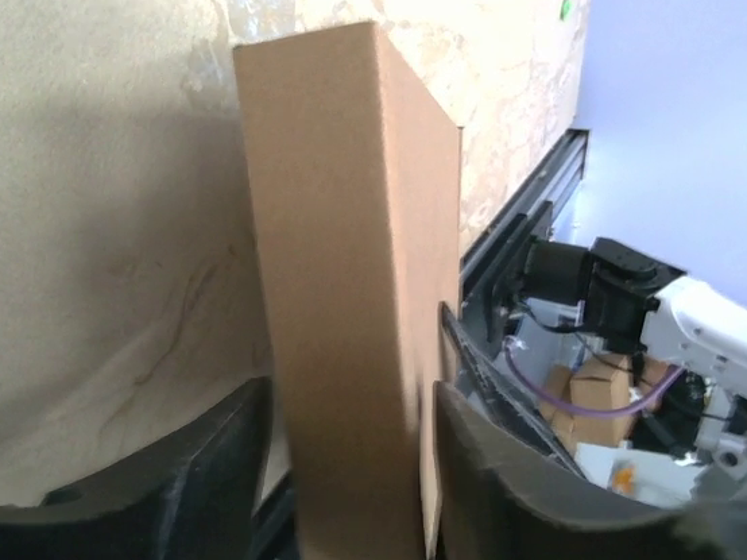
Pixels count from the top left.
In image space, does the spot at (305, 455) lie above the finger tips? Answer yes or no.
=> No
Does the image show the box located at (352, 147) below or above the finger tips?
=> Above
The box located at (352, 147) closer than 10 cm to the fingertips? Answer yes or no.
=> Yes
